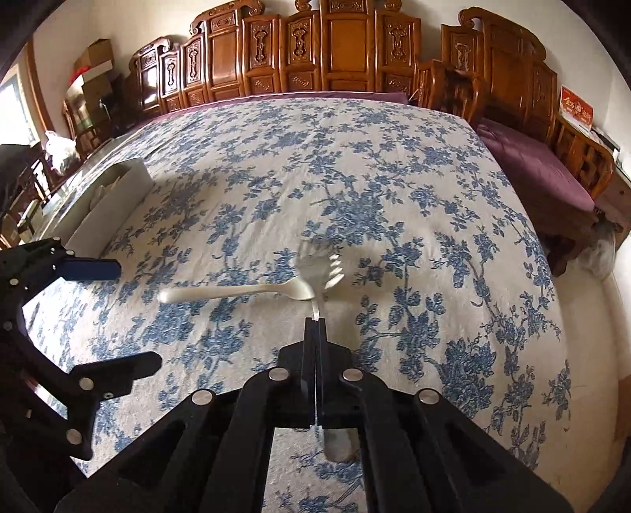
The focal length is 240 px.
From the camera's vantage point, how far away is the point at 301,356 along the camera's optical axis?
0.299 feet

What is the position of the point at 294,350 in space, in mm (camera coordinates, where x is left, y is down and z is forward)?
(8, 34, 95)

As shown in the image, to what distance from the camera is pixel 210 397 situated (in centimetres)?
6.5

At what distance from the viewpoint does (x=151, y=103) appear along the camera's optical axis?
1.183 metres

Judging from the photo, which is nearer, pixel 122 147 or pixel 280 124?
pixel 280 124

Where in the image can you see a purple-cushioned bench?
[532,165]

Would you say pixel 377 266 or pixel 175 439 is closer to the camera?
pixel 175 439

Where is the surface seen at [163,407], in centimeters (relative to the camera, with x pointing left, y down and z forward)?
(11.0, 10.2, 12.9)

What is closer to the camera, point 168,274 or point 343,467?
point 343,467

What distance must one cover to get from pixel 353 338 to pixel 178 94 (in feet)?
5.840

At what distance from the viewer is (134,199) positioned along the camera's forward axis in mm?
278

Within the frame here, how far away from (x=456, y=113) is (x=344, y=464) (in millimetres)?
938

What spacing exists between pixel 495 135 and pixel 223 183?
87.1cm

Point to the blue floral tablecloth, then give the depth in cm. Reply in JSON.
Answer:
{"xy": [354, 177], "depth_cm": 26.9}

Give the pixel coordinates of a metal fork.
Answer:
(322,267)

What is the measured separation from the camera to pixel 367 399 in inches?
2.58

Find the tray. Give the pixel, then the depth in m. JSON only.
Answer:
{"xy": [130, 173], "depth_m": 0.255}

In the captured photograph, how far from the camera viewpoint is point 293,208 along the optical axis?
242 mm

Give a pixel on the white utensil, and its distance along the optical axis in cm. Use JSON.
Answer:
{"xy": [236, 293], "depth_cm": 17.6}

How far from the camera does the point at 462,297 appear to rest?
0.167 metres

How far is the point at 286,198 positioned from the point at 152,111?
1853mm

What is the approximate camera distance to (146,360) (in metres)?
0.098
